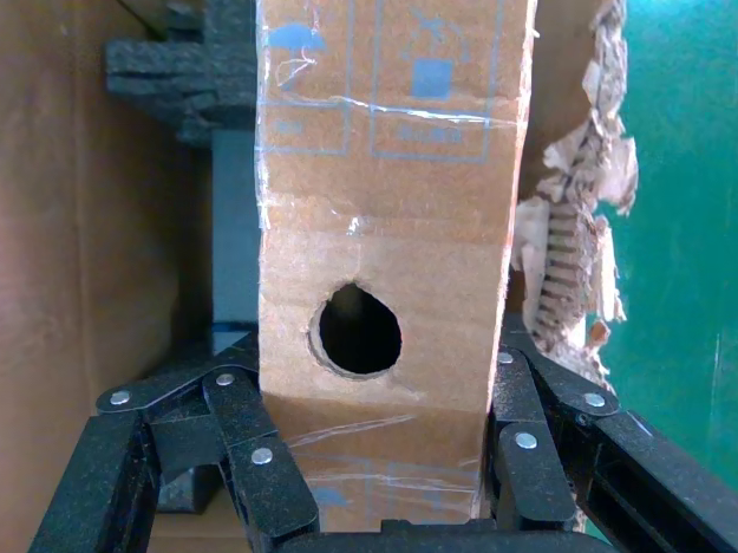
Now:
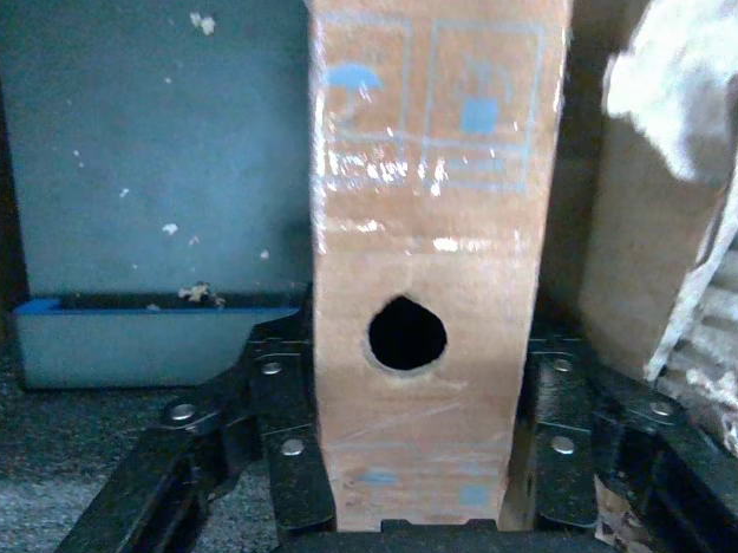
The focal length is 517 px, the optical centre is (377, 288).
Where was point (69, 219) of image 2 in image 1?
[244, 288]
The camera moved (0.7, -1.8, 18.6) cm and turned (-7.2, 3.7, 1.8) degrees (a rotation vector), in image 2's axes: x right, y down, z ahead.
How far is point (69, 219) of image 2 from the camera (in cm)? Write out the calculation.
Same point in image 1: (244, 288)
Lens distortion: small
With the camera's turn undone = (244, 288) rotated by (7.2, -3.7, -1.8) degrees = (206, 227)
Shift in x = 206 - 69 = 137 px
Pixels from centre = 206 - 377 = -171 px
Depth = (focal length × move right - pixels from centre × move ahead) / shift = (517 × 0.7 - (-171) × 18.6) / 137 = (361.9 - (-3180.6)) / 137 = 3542.5 / 137 = 25.9 cm
